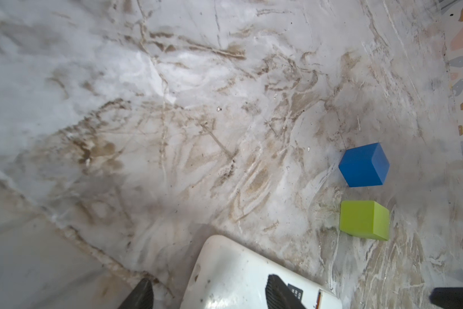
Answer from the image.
From the viewpoint of someone looking out from the camera, is the green cube at (365, 218) on their right or left? right
Which image half, right or left, should the arm drop a lid in so it is on the other side from the green cube at (365, 218)? left
If you crop this photo from the bottom edge upward, is the solid blue cube at (363, 166) the last of the two to be cut away, compared with the green cube at (365, 218)? yes
